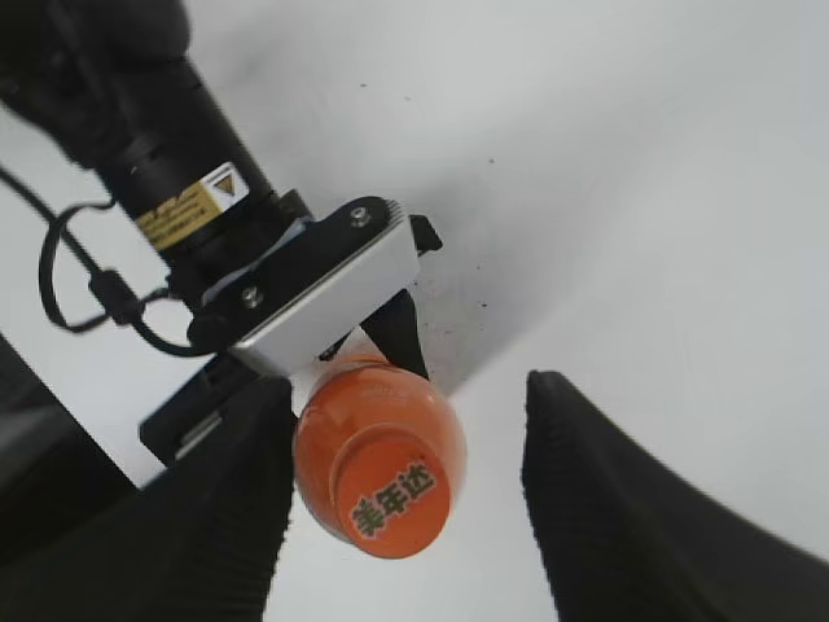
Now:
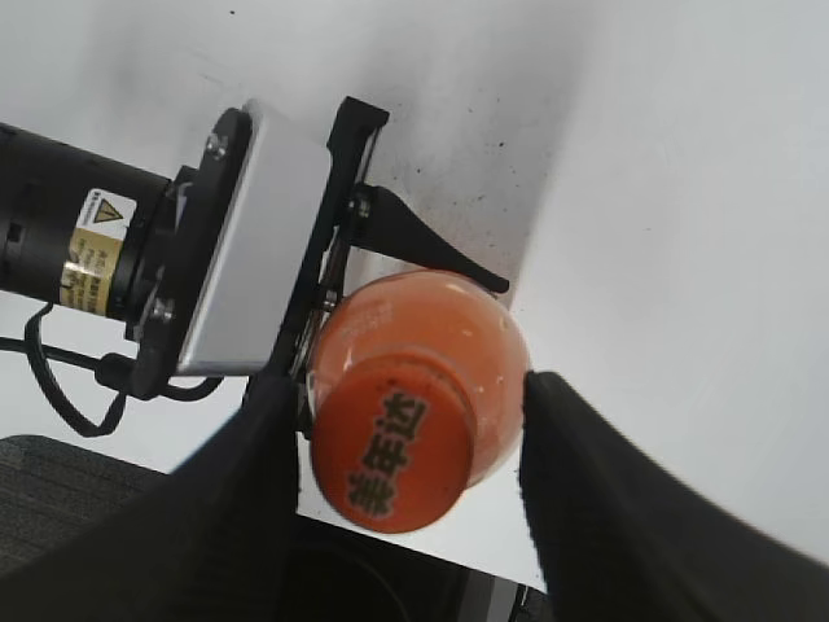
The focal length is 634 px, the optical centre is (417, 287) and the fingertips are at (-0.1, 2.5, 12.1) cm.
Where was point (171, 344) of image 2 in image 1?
[242, 323]
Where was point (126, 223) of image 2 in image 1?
[233, 201]
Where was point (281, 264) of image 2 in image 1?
[342, 318]
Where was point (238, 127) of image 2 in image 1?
[381, 215]
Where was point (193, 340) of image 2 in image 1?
[261, 333]
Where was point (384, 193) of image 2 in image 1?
[406, 295]
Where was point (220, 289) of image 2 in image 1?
[302, 310]
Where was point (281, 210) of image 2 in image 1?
[368, 284]
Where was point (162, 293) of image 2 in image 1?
[260, 282]
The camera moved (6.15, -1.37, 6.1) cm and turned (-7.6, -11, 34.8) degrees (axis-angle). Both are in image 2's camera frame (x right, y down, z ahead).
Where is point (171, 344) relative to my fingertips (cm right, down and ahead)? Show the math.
In image 1: (242, 323)
Lens distortion: small
Without the rotation = (242, 323) rotated by (7.6, 11, -34.8) degrees = (387, 299)
Shift in x = 387 - 171 = 216 px
Pixels from centre = 387 - 417 = -30 px
Depth = (focal length × move right - pixels from centre × move ahead) / shift = (634 × 6.15 - (-30) × 6.1) / 216 = (3899.1 - (-183)) / 216 = 4082.1 / 216 = 18.9 cm
Right of the camera = (x - centre x) × depth / focal length = (171 - 417) × 18.9 / 634 = -7.3 cm
Down from the camera = (y - centre y) × depth / focal length = (344 - 287) × 18.9 / 634 = 1.7 cm
From the fingertips = (right, down, depth) - fingertips = (-7.3, 1.7, 18.9) - (-0.1, 2.5, 12.1) = (-7.2, -0.8, 6.8) cm
Would closing now pinch that exact spot? no
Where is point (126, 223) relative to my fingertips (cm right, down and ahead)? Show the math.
In image 1: (233, 201)
Lens distortion: small
Without the rotation = (233, 201) rotated by (7.6, 11, -34.8) degrees = (311, 207)
Shift in x = 311 - 126 = 185 px
Pixels from centre = 311 - 417 = -106 px
Depth = (focal length × move right - pixels from centre × move ahead) / shift = (634 × 6.15 - (-106) × 6.1) / 185 = (3899.1 - (-646.6)) / 185 = 4545.7 / 185 = 24.6 cm
Right of the camera = (x - centre x) × depth / focal length = (126 - 417) × 24.6 / 634 = -11.3 cm
Down from the camera = (y - centre y) × depth / focal length = (223 - 287) × 24.6 / 634 = -2.5 cm
From the fingertips = (right, down, depth) - fingertips = (-11.3, -2.5, 24.6) - (-0.1, 2.5, 12.1) = (-11.2, -5.0, 12.5) cm
Would closing now pinch that exact spot? no
